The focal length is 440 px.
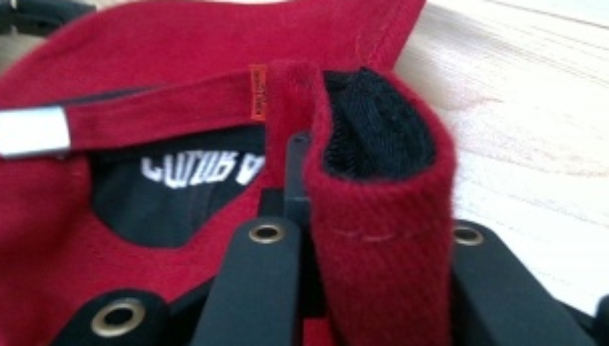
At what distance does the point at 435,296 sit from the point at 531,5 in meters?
0.16

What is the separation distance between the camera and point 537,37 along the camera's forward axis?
171mm

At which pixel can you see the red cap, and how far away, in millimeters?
(181, 39), 207 millimeters

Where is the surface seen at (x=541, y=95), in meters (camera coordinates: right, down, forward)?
(0.086, -0.028, 0.157)

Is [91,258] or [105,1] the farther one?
[105,1]

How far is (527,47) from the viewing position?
0.17 m

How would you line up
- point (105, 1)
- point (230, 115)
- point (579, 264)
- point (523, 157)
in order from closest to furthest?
point (579, 264)
point (523, 157)
point (230, 115)
point (105, 1)

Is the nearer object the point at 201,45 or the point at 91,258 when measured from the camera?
the point at 91,258

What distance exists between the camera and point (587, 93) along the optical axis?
152mm

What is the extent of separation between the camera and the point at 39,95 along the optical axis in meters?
0.20

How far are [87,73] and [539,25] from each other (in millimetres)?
201

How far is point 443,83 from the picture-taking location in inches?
6.76

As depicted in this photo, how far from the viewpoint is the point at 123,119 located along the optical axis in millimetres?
174

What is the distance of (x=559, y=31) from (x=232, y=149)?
0.14 meters

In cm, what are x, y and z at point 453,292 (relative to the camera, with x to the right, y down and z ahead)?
(2.4, 1.9, 7.1)

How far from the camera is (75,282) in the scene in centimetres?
16.8

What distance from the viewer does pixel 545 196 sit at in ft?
0.45

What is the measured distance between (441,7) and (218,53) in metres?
0.10
